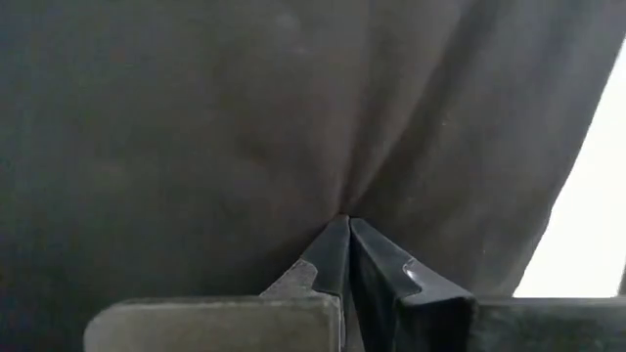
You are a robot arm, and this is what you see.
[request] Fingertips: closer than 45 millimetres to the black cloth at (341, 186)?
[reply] Yes.
